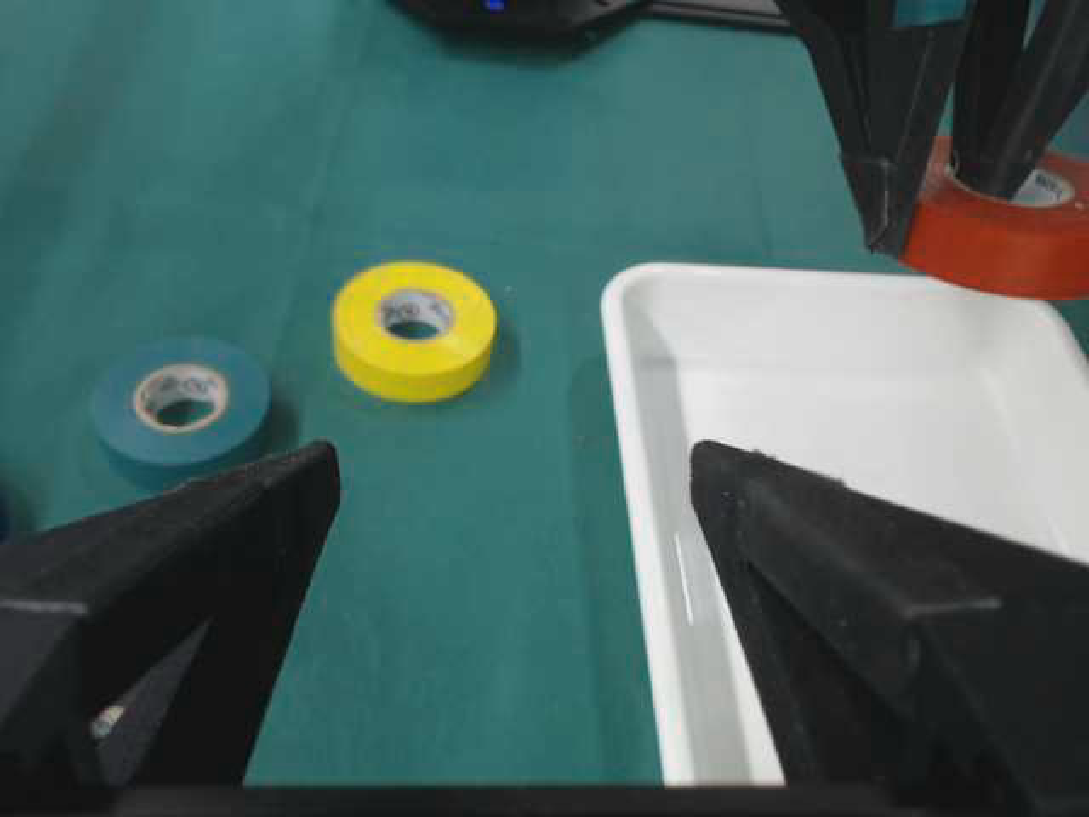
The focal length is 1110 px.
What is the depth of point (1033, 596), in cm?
8.9
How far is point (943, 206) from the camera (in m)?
0.28
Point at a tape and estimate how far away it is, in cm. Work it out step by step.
Pixel: (414, 324)
Endpoints: (332, 332), (496, 332)
Size in pixels = 496 − 332 = 164 px
Real size ≈ 7.1 cm
Depth = focal length × real size / size in pixels = 1110 × 7.1 / 164 = 48.1 cm
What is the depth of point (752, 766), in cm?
38.8
